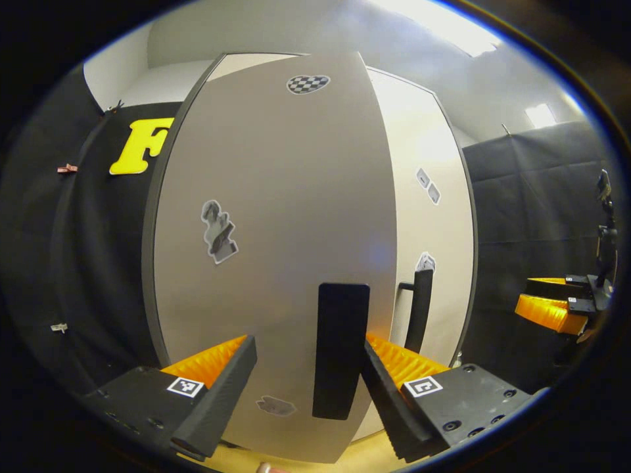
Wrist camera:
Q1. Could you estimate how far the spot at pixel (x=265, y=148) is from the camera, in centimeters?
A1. 17.3 cm

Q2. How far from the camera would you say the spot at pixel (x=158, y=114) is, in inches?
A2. 21.9 in

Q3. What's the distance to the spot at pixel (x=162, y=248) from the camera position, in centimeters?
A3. 17.0 cm

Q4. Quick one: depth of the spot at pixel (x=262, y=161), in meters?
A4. 0.172 m

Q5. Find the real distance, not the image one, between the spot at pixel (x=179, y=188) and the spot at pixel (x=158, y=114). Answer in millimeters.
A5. 856 mm

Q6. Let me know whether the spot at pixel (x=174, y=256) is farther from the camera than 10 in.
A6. nope

